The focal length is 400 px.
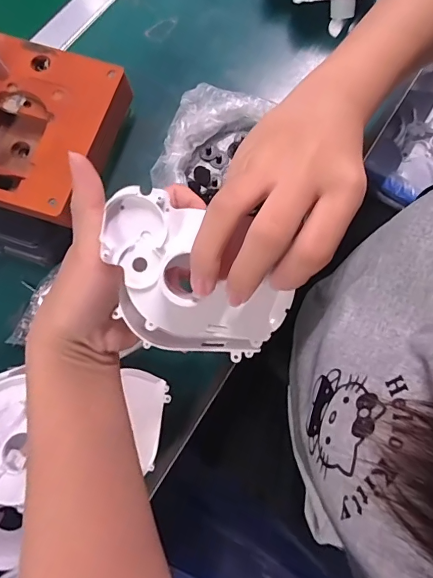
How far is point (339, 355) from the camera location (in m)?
0.321

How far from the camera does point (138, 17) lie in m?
0.416

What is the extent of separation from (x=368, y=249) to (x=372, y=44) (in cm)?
18.7

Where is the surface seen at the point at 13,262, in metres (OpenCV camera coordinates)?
(-0.191, -0.035, 0.394)

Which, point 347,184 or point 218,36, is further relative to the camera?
point 218,36

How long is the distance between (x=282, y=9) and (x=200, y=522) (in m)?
0.670

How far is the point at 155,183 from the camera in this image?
37.8 centimetres

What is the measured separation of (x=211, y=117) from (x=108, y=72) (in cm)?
10.6

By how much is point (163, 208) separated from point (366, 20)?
0.189 m

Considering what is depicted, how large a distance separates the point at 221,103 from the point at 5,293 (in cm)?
27.6

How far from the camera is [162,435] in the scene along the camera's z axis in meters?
0.369

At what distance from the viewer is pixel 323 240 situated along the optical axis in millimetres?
175

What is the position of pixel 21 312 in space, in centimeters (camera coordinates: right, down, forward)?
(-17.8, 1.1, 39.4)

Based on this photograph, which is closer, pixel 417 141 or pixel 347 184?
pixel 347 184

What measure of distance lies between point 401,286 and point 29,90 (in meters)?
0.356

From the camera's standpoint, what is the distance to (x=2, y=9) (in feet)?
2.688

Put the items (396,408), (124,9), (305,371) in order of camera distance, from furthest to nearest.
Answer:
(124,9), (305,371), (396,408)

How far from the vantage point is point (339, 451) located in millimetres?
269

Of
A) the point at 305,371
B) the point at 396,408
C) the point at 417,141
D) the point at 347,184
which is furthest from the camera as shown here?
the point at 417,141

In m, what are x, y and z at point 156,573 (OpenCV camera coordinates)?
(-0.031, 0.145, 0.263)

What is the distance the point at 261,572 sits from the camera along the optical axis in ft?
2.023

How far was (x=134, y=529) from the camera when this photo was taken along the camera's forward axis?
262 mm

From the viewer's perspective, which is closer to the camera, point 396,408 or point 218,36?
point 396,408
